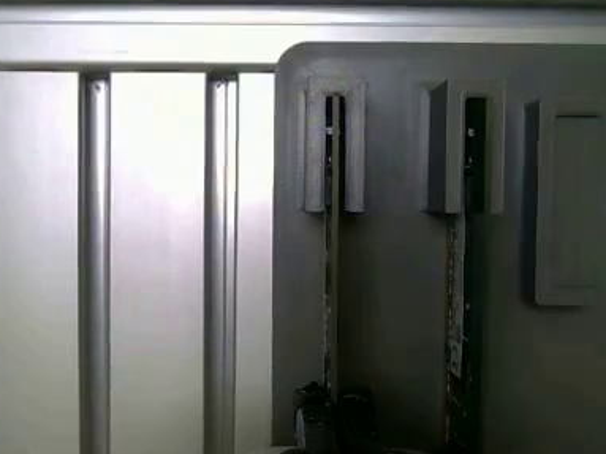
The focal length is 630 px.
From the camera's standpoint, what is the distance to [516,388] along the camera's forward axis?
0.602 ft

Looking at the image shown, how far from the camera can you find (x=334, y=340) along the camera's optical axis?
171 mm

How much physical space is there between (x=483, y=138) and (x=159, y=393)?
12.3 cm

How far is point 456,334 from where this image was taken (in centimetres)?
17.8

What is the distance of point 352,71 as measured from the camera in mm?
177

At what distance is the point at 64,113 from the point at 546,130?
0.143 metres

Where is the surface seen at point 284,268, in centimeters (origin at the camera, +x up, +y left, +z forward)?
(-1.2, 0.6, 17.8)

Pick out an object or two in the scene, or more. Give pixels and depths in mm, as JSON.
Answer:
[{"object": "ram", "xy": [331, 282], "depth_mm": 169}]

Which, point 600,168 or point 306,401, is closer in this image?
point 306,401

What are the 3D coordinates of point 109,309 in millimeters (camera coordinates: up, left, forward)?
(-26, 61, 193)

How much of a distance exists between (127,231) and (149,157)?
0.079ft

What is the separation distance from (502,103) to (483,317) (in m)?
0.061

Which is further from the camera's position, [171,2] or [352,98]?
[171,2]

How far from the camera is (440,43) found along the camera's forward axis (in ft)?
0.590

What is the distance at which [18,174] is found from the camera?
190 mm

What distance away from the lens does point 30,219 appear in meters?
0.191

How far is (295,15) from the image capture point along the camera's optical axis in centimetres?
19.0
